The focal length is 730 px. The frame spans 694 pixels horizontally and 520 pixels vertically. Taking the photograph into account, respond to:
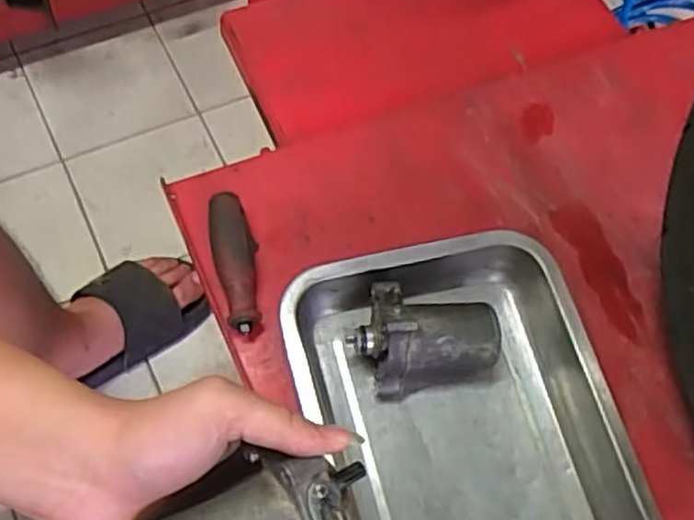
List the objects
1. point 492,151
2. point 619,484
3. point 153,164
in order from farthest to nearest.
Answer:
point 153,164, point 492,151, point 619,484

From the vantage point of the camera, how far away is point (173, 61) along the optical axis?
109.7cm

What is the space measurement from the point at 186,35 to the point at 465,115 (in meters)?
0.60

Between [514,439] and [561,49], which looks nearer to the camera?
[514,439]

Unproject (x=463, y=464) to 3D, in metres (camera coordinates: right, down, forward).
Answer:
(0.085, 0.151, 0.542)

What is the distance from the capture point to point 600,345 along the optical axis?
0.59 meters

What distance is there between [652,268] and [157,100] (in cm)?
72.8

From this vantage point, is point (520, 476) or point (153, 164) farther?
point (153, 164)

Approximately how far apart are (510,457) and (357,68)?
362 millimetres

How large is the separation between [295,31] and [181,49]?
46.0 cm

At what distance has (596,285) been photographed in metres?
0.62

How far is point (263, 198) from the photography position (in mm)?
613

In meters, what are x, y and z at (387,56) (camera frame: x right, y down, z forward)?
(0.036, -0.185, 0.687)

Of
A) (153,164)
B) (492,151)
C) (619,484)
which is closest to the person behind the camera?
(619,484)

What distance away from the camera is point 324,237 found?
1.995 ft

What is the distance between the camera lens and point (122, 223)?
3.134 feet

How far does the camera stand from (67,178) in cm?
97.6

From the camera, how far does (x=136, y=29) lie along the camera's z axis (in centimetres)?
110.2

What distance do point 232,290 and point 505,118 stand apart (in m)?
0.30

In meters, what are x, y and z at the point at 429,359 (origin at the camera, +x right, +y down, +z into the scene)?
(0.058, 0.071, 0.525)

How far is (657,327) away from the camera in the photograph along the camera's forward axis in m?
0.61

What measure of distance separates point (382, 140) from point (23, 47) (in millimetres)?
681

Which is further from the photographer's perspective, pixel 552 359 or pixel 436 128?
pixel 436 128
